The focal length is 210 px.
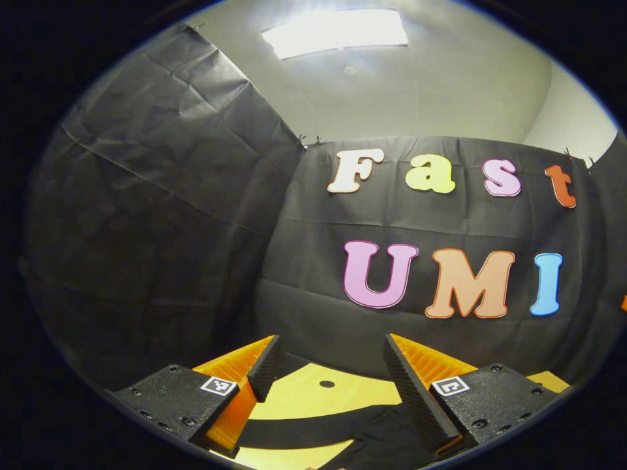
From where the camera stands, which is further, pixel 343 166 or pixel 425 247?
pixel 343 166

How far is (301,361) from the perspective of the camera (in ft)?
2.525

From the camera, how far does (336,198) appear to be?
1009mm

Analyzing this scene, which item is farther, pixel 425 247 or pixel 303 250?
pixel 303 250

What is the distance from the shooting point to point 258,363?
0.095m

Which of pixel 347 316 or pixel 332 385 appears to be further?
pixel 347 316

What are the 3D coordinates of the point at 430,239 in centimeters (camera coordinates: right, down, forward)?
(43.6, 2.0, 68.5)

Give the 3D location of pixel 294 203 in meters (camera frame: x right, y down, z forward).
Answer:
(-0.106, -0.195, 1.139)

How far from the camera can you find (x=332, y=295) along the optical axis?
2.685 feet

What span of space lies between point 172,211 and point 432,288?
3.002ft

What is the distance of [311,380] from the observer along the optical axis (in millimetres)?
541

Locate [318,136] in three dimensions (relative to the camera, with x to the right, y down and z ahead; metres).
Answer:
(0.018, -0.772, 1.288)

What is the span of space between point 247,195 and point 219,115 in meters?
0.422

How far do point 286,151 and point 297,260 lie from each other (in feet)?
2.313

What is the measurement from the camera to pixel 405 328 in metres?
0.620

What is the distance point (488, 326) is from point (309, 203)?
41.30 inches

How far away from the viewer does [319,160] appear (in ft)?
3.933

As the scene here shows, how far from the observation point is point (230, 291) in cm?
81.2

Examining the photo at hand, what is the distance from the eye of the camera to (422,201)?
761mm

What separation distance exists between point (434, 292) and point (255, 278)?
80.7cm

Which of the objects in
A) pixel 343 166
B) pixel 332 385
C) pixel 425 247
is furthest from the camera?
pixel 343 166

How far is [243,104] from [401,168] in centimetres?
81.0

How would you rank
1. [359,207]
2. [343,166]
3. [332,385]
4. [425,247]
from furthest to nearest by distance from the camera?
[343,166], [359,207], [425,247], [332,385]
